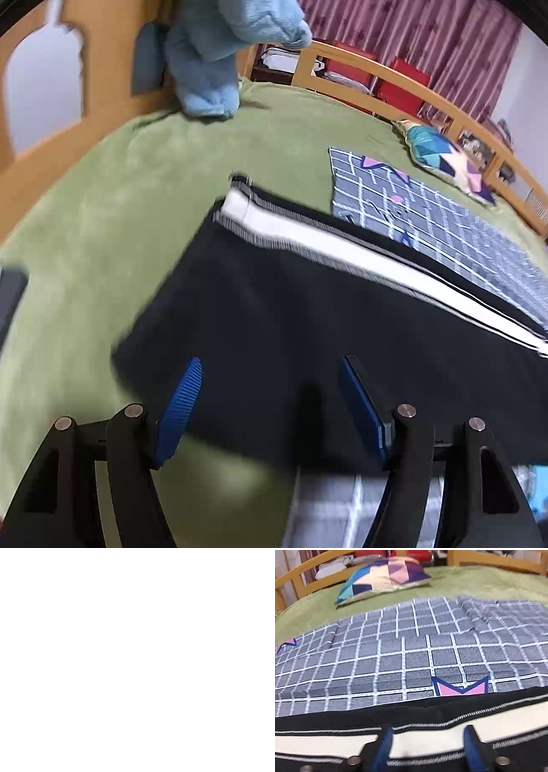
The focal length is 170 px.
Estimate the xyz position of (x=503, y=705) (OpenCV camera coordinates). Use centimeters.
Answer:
(9.8, 4.5, 15.4)

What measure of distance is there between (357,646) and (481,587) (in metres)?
0.51

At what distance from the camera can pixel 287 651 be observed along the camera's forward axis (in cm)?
40.2

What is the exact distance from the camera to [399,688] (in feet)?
0.76

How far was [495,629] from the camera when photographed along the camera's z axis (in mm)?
313

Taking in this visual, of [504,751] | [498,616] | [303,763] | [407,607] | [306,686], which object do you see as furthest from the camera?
[407,607]

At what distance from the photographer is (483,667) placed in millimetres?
240

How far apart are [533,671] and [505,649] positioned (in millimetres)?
63

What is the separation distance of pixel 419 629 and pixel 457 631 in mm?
80

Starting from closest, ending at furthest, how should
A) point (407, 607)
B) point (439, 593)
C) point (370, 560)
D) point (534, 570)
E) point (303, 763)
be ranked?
point (303, 763)
point (407, 607)
point (439, 593)
point (534, 570)
point (370, 560)

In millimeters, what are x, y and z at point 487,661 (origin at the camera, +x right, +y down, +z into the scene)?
(119, -1, 245)

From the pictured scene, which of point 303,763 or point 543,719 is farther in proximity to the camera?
point 303,763

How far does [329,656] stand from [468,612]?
1.053ft

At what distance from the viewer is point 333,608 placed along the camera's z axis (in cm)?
58.4

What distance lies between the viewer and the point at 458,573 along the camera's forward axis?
0.70 m

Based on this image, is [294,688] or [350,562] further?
[350,562]

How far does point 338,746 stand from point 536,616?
51.8 cm

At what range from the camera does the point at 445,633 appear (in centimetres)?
33.0

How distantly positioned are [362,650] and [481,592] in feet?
1.45

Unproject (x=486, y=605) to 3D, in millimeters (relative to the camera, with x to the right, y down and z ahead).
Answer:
(199, -158, 408)

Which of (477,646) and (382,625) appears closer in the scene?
(477,646)

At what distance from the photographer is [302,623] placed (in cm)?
56.2

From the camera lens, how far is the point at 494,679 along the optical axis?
8.67 inches
